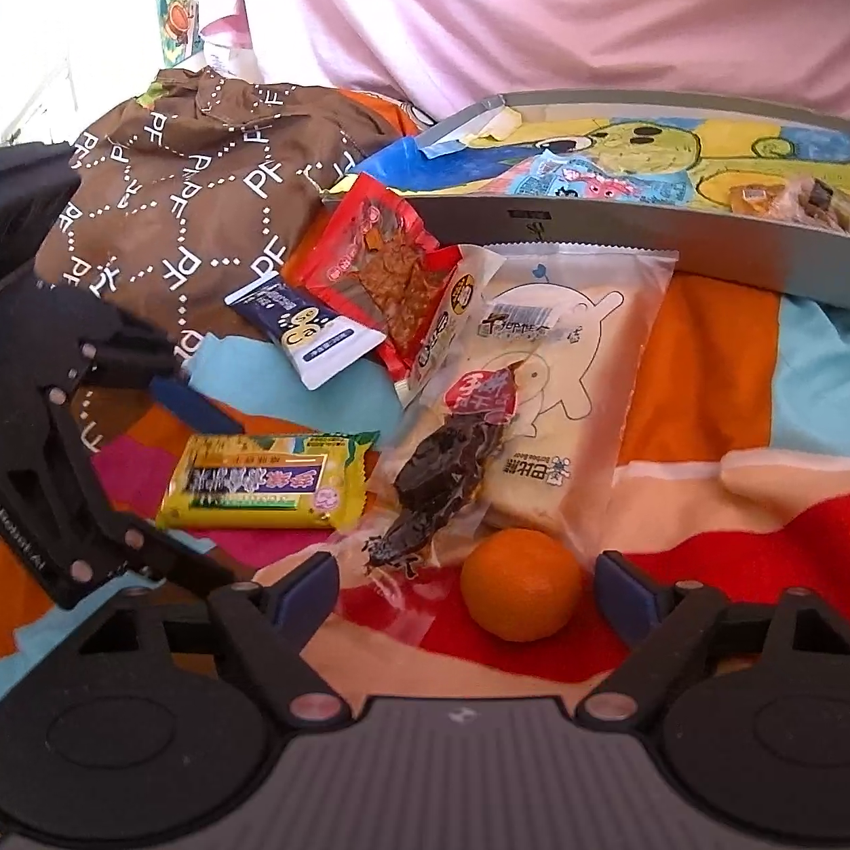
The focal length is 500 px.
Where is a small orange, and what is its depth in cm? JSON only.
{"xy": [519, 586], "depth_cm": 13.7}
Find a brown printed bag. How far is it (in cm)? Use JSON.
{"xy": [187, 192], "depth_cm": 32.2}
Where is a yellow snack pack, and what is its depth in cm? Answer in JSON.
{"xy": [262, 479], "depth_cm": 21.4}
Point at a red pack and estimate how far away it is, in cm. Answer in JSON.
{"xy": [385, 254], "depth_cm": 25.6}
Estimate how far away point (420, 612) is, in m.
0.162
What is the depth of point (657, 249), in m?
0.200
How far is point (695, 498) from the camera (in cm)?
16.8
